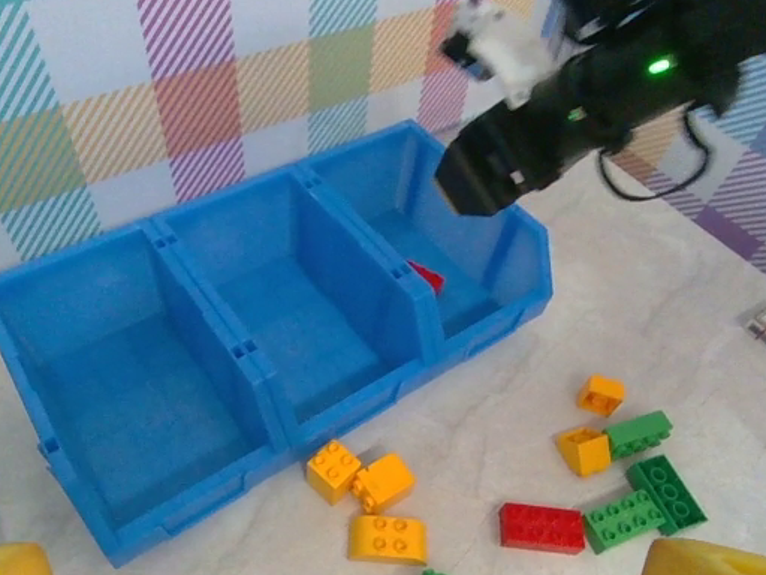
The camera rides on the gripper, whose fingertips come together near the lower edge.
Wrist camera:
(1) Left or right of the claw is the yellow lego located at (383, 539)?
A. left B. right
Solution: B
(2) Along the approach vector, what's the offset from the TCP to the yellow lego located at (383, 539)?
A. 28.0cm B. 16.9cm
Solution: A
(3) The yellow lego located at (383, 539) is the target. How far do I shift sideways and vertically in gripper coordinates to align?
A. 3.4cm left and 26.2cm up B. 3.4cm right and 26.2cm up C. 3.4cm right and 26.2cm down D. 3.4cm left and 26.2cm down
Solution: C
